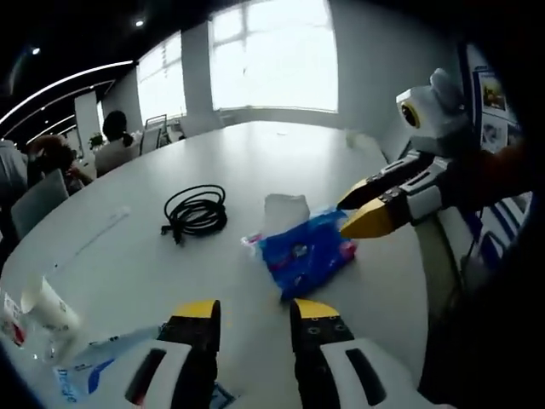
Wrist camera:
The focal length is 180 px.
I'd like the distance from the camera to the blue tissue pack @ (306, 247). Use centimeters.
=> In this image, the depth of the blue tissue pack @ (306, 247) is roughly 20 centimeters.
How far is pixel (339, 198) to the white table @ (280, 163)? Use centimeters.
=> The Euclidean distance from pixel (339, 198) to the white table @ (280, 163) measures 22 centimeters.
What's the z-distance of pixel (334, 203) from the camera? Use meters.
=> The depth of pixel (334, 203) is 0.32 meters.
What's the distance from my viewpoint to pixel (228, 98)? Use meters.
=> Along the camera's viewing axis, pixel (228, 98) is 2.19 meters out.
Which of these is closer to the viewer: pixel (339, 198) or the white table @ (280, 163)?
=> Of pixel (339, 198) and the white table @ (280, 163), the camera is closer to pixel (339, 198).
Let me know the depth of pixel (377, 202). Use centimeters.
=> The camera is separated from pixel (377, 202) by 13 centimeters.
